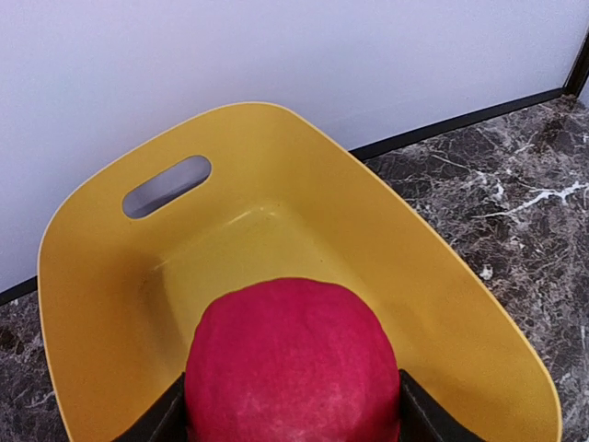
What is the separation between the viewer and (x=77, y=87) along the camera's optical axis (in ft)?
0.609

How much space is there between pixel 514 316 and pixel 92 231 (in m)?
0.363

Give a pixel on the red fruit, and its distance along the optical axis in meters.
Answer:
(293, 358), 0.073 meters

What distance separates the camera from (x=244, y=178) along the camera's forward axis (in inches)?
10.72

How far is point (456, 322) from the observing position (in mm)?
154

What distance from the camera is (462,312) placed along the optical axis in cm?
14.6

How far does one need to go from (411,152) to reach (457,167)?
57 millimetres

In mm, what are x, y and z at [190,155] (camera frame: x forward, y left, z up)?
(236, 75, 52)

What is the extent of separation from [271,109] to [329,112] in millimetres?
103

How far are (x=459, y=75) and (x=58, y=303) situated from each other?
0.454 m

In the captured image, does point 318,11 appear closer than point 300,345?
No

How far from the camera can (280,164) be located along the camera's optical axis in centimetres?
25.5

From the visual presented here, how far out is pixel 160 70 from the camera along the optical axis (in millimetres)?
206

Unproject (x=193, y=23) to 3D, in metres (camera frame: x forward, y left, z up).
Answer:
(0.188, 0.066, 0.142)

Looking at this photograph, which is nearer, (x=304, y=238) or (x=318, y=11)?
(x=318, y=11)

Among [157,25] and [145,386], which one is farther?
[145,386]

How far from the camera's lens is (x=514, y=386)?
0.117 metres

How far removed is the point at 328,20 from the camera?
22.2 cm
